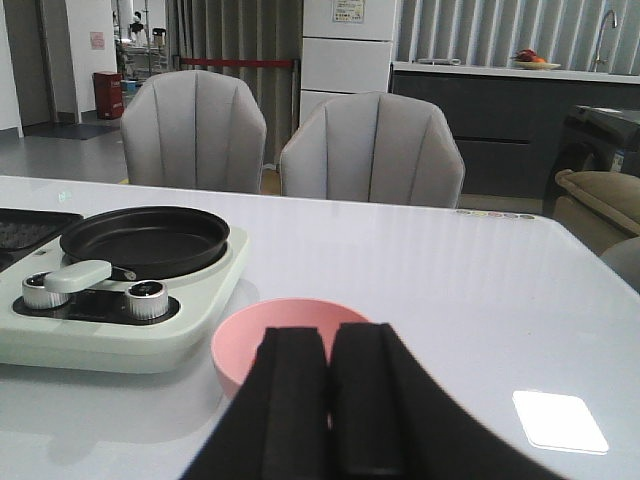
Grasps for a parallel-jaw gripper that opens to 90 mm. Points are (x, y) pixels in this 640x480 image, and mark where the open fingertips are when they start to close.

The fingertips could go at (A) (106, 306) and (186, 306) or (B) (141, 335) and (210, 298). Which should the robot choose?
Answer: A

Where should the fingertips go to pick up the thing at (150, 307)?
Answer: [[110, 310], [181, 302]]

